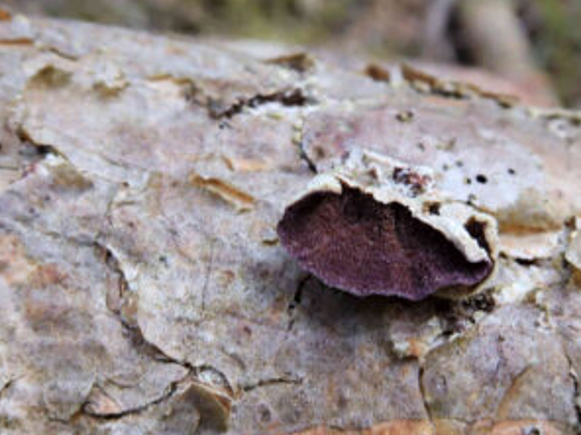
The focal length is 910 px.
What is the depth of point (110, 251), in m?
0.097
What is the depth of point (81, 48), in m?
0.110
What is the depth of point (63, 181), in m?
0.100
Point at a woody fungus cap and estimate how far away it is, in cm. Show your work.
Pixel: (387, 232)
Edge pixels: (285, 210), (495, 255)
Span in pixels = sqrt((495 - 285)^2 + (255 - 210)^2) = 215 px
Physical span ≈ 2.2 cm
Depth = focal length * physical span / span in pixels = 910 * 2.2 / 215 = 9.3 cm
